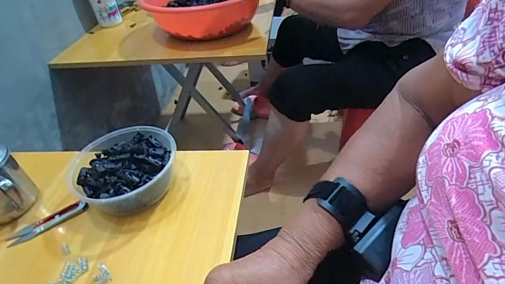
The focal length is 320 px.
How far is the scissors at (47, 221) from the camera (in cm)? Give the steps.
Edges: (7, 246), (88, 205)
Physical size across the view ~ 12.3 cm
Apparent size = sqrt((88 - 7)**2 + (246 - 205)**2) = 91 px
Depth = focal length * physical size / apparent size = 320 * 12.3 / 91 = 43.3 cm
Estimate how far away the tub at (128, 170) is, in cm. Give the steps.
Edges: (67, 170), (173, 170)
Physical size across the view ~ 14.8 cm
Apparent size = 173 - 67 = 106 px
Depth = focal length * physical size / apparent size = 320 * 14.8 / 106 = 44.7 cm
